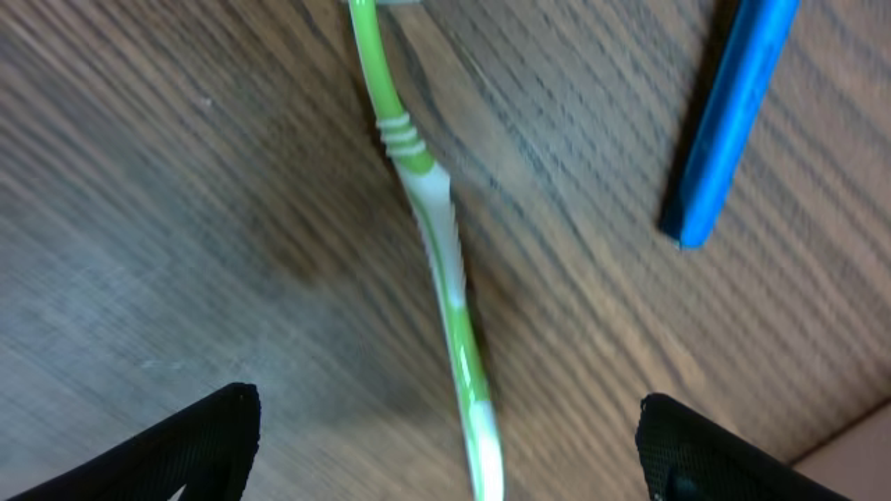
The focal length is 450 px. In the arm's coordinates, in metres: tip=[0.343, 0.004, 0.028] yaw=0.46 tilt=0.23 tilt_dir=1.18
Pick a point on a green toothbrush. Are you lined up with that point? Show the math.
Green toothbrush: at (425, 180)
Going straight down, the gripper lands at: (420, 328)
Gap right in the picture: about 0.001 m
Gap up in the picture: about 0.043 m
Picture right, in the arm's axes = (cos(yaw), sin(yaw)) = (cos(0.46), sin(0.46)) = (0.896, 0.444)
Picture up, in the arm's axes = (-sin(yaw), cos(yaw)) = (-0.444, 0.896)
Move = gap right * picture right + gap up * picture up = 0.001 * (0.896, 0.444) + 0.043 * (-0.444, 0.896) = (-0.018, 0.039) m
Target = tip + move = (0.343, 0.004) + (-0.018, 0.039) = (0.325, 0.043) m
Length of the move = sqrt((-0.018)^2 + 0.039^2) = 0.043 m
Lined up (within 0.02 m)? 0.043 >= 0.02, so no
